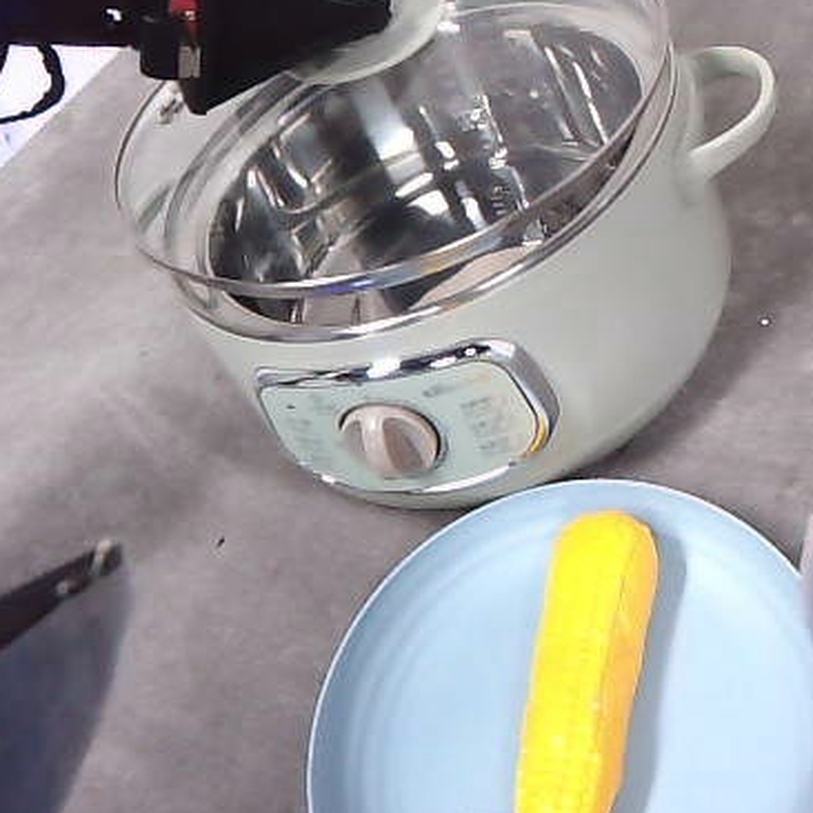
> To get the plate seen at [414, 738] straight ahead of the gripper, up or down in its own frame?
down
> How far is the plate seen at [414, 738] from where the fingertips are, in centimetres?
roughly 28.6cm
